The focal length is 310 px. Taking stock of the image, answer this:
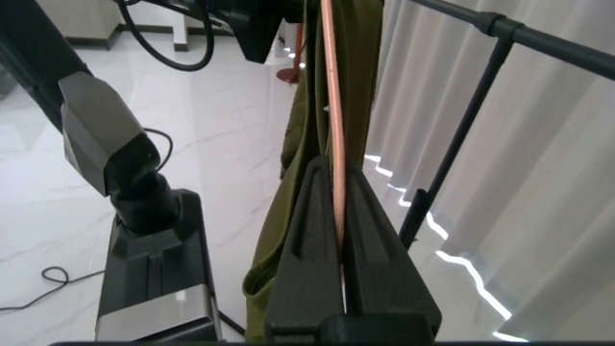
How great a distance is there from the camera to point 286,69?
125.09 inches

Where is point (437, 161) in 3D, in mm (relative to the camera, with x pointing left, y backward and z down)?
(-669, -1594, -46)

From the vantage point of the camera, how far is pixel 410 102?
5.705 feet

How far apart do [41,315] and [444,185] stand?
1.738m

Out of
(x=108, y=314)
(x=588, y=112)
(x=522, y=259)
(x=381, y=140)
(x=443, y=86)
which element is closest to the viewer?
(x=108, y=314)

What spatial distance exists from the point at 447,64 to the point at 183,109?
5.986 ft

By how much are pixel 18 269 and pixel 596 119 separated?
2.074 metres

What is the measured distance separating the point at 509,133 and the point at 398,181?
75.9 cm

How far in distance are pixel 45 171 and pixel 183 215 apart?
5.388 ft

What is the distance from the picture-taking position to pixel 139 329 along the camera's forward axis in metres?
0.379

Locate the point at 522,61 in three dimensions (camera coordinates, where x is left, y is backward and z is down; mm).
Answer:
(-781, -1120, -395)

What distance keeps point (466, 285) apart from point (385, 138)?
0.950m

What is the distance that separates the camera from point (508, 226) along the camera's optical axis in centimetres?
126.3

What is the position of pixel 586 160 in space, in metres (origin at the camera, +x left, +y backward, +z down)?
(-0.870, -0.958, -0.033)

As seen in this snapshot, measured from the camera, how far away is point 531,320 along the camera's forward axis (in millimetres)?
1132

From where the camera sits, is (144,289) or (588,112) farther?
(588,112)

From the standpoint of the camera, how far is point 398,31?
1683 mm

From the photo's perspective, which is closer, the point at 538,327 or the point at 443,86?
the point at 538,327

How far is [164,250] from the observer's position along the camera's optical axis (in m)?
0.475

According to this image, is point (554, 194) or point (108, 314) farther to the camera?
point (554, 194)

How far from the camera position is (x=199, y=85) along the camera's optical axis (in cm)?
269.1

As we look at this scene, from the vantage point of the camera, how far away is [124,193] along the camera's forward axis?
0.440 meters

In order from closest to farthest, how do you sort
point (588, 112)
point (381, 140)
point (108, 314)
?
point (108, 314)
point (588, 112)
point (381, 140)
